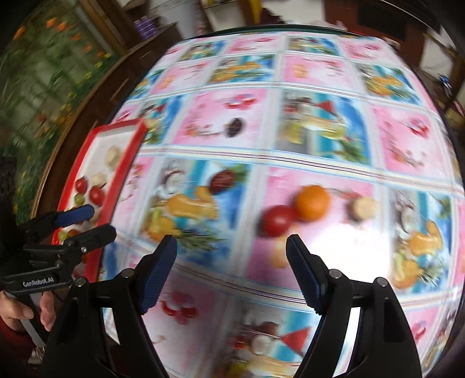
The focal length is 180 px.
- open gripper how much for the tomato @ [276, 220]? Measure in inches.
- Roughly 1.3 in
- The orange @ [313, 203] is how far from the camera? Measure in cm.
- Roughly 13.9 cm
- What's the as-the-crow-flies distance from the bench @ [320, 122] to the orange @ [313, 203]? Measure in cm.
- Roughly 12.4 cm
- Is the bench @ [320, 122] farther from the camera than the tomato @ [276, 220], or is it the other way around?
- The bench
